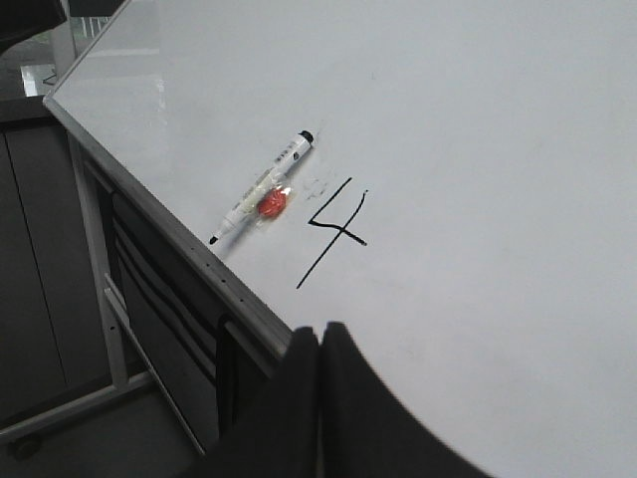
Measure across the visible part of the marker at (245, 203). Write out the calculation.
Real span ≈ 12.9 cm
Edge pixels: (210, 243), (309, 134)
Span in the image = √((309 - 210)² + (243 - 134)²) = 147 px
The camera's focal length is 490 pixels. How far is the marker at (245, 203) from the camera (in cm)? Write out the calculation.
Distance from the camera = focal length × real span / span in the image = 490 × 12.9 / 147 = 43.0 cm
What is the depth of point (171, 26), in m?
0.719
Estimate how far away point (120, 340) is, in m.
1.245
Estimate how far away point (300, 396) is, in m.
0.081
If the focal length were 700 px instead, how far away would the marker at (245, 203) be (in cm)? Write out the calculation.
Distance from the camera = focal length × real span / span in the image = 700 × 12.9 / 147 = 61.4 cm
